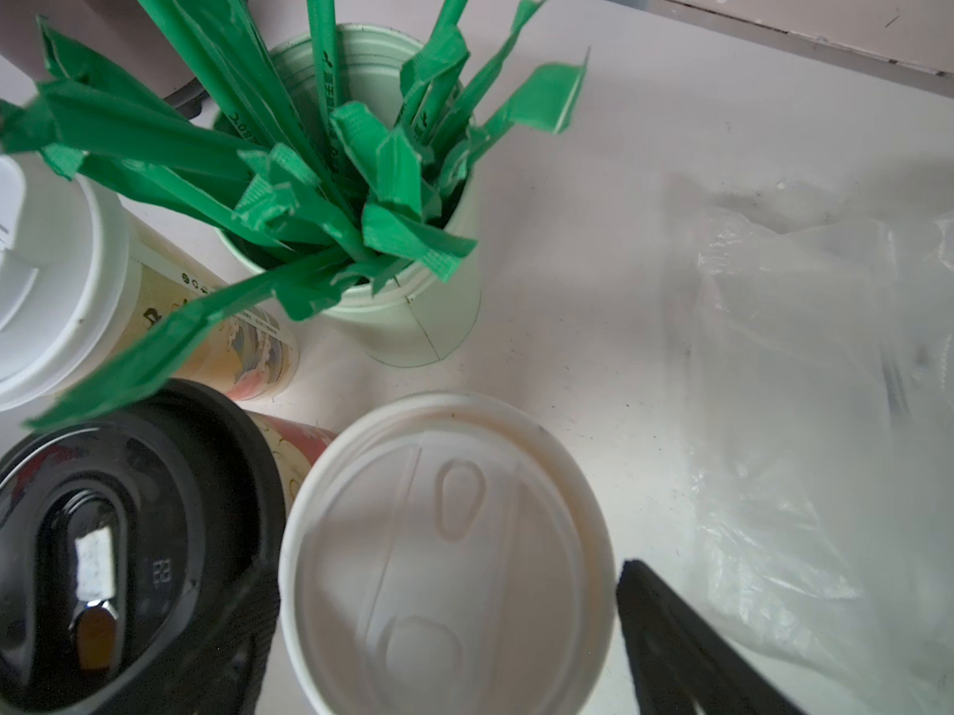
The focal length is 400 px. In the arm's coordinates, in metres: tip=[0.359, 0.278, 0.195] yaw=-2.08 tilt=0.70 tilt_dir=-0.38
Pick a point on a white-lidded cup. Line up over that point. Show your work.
White-lidded cup: at (449, 562)
Where the gripper would land: (450, 582)
Error right in the image ≈ 0.000 m
Error up in the image ≈ 0.004 m
Image right, in the arm's axes = (cos(yaw), sin(yaw)) = (cos(-2.08), sin(-2.08)) = (-0.487, -0.873)
Image up, in the arm's axes = (-sin(yaw), cos(yaw)) = (0.873, -0.487)
Move = error right * image right + error up * image up = 0.000 * (-0.487, -0.873) + 0.004 * (0.873, -0.487) = (0.003, -0.002) m
Goal = tip + move = (0.359, 0.278) + (0.003, -0.002) = (0.362, 0.276) m
Length of the move = sqrt(0.003^2 + (-0.002)^2) = 0.004 m
Lined up already (within 0.02 m)? 0.004 < 0.02, so yes
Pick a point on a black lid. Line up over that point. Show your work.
Black lid: at (123, 529)
Where the gripper would land: (450, 582)
Error right in the image ≈ -0.085 m
Error up in the image ≈ 0.010 m
Image right, in the arm's axes = (cos(yaw), sin(yaw)) = (cos(-2.08), sin(-2.08)) = (-0.487, -0.873)
Image up, in the arm's axes = (-sin(yaw), cos(yaw)) = (0.873, -0.487)
Move = error right * image right + error up * image up = -0.085 * (-0.487, -0.873) + 0.010 * (0.873, -0.487) = (0.050, 0.069) m
Goal = tip + move = (0.359, 0.278) + (0.050, 0.069) = (0.409, 0.347) m
Length of the move = sqrt(0.050^2 + 0.069^2) = 0.085 m
Lined up already (within 0.02 m)? 0.085 >= 0.02, so no
